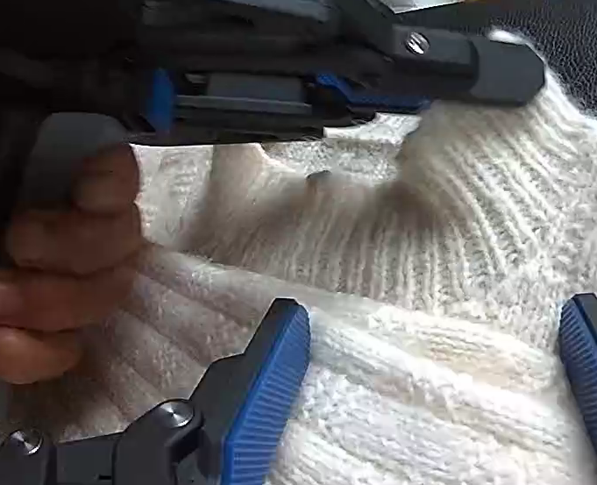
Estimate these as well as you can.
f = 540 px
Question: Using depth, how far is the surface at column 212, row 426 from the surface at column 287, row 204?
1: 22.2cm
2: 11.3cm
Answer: 2

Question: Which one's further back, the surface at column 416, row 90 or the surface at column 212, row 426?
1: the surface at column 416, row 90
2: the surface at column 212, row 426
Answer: 1

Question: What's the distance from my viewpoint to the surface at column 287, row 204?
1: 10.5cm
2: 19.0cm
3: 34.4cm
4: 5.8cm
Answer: 2

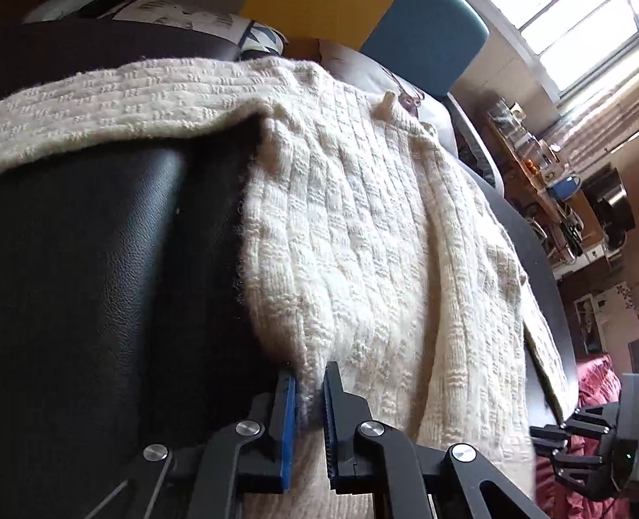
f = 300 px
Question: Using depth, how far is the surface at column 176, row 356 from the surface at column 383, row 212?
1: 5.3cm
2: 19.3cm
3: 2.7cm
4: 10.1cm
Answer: 2

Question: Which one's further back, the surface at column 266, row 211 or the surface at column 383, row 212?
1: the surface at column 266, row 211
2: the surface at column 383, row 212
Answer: 2

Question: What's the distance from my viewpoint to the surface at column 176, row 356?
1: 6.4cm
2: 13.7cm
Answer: 2

